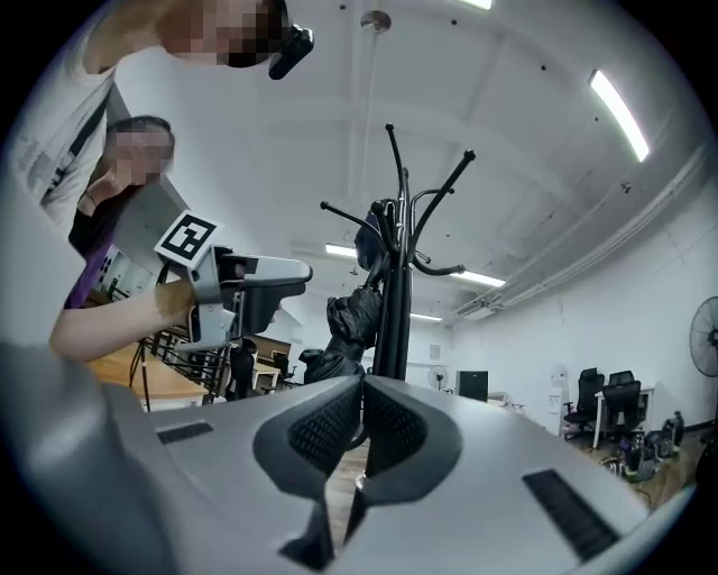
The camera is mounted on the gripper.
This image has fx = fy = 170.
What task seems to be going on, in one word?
Hanging

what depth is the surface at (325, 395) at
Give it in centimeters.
7.7

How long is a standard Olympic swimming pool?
50 metres

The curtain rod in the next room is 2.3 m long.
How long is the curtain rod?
The curtain rod is 2.3 m long.

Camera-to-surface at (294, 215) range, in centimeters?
316.0

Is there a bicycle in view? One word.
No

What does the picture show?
A fisheye view past gripper jaws shows a black coat rack with dark items on it, two people at the left, and a white room with office chairs and a fan.

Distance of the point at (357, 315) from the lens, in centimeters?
29.0

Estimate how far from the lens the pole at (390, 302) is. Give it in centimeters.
29.0

